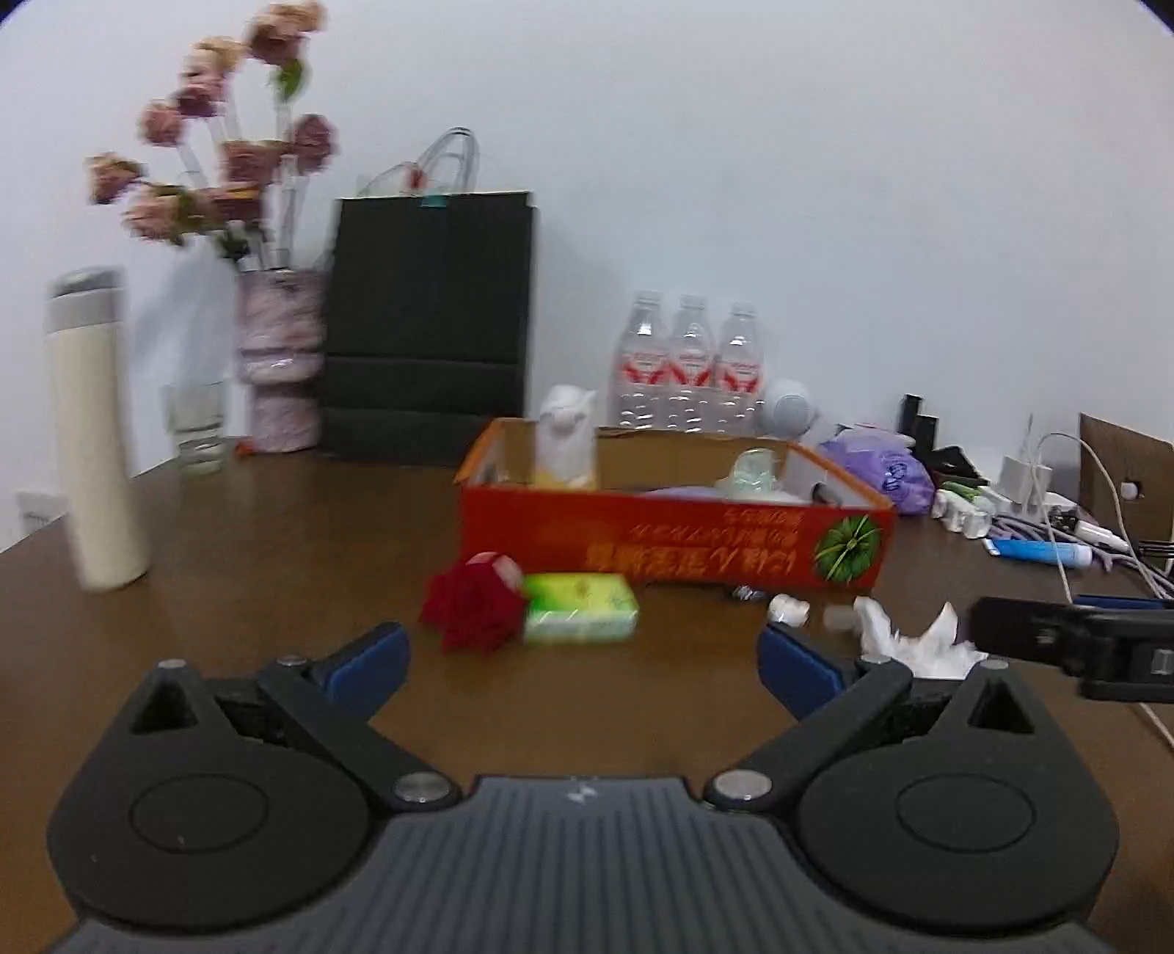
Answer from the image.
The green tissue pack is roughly 65 mm across.
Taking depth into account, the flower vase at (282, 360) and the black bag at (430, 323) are 196 mm apart.
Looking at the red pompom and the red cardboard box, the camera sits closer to the red pompom.
